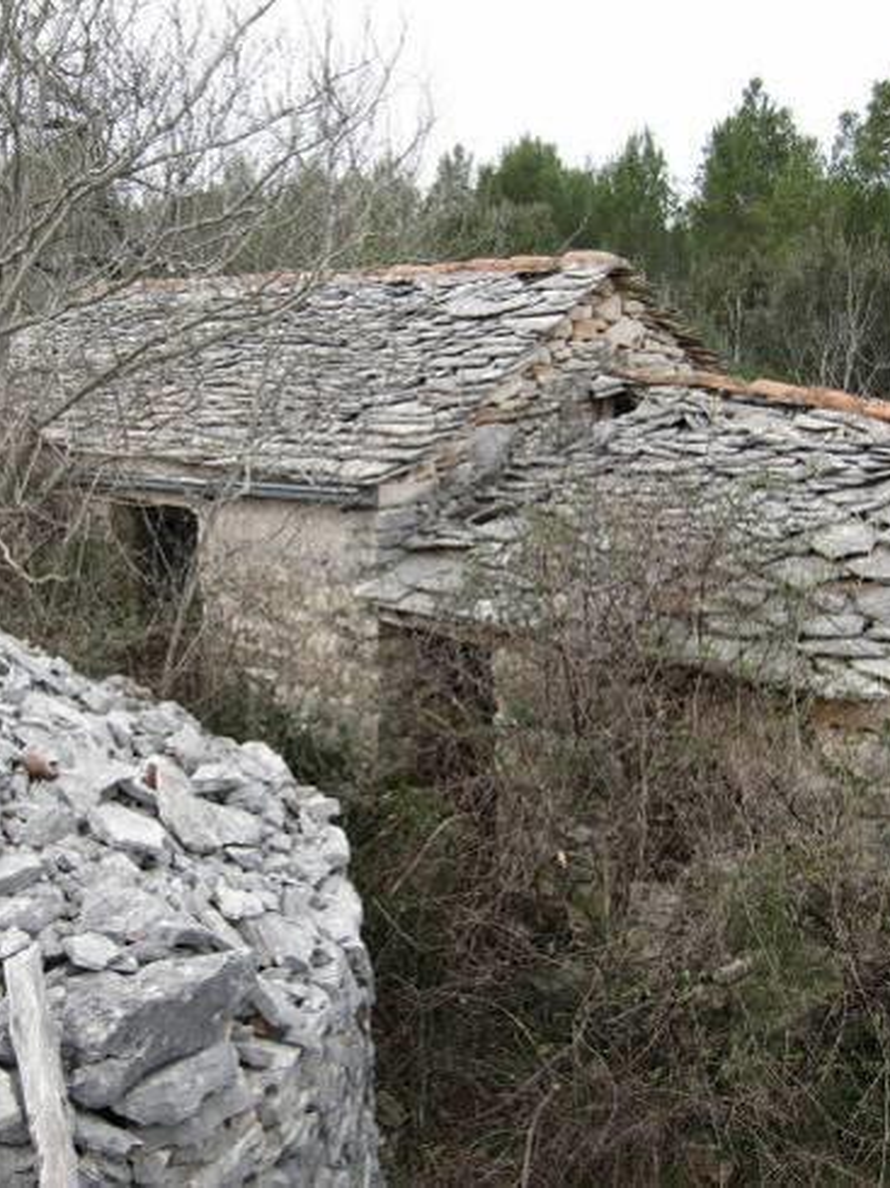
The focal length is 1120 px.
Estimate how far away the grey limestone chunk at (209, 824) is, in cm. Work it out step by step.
Edge pixels: (156, 803), (261, 839)
Physical size ≈ 37.5 cm
Size in the image = √((261 − 156)² + (839 − 803)²) = 111 px
Depth = focal length × physical size / size in the image = 1120 × 37.5 / 111 = 378.4 cm
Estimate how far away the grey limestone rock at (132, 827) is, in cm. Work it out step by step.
Edge pixels: (88, 816), (167, 846)
Physical size ≈ 26.2 cm
Size in the image = √((167 − 88)² + (846 − 816)²) = 85 px
Depth = focal length × physical size / size in the image = 1120 × 26.2 / 85 = 345.2 cm
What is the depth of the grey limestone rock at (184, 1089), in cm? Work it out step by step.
Edge pixels: (114, 1114), (238, 1052)
Physical size ≈ 32.5 cm
Size in the image = √((238 − 114)² + (1114 − 1052)²) = 139 px
Depth = focal length × physical size / size in the image = 1120 × 32.5 / 139 = 261.9 cm
